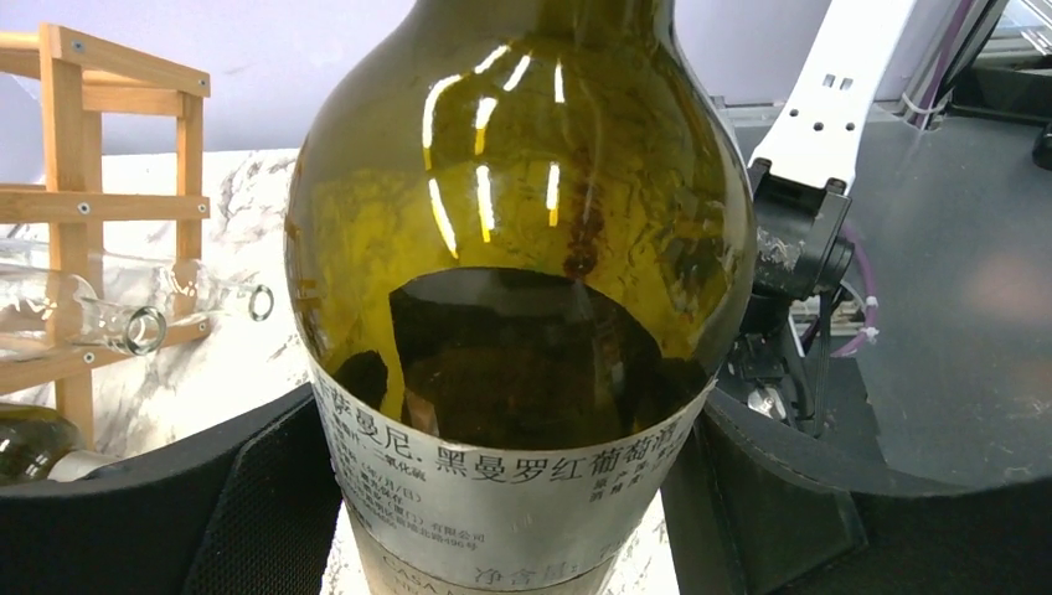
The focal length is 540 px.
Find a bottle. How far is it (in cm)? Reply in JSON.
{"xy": [521, 248], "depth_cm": 6.8}
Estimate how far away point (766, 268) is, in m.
0.35
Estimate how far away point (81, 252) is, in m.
0.37
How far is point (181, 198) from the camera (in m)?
0.44
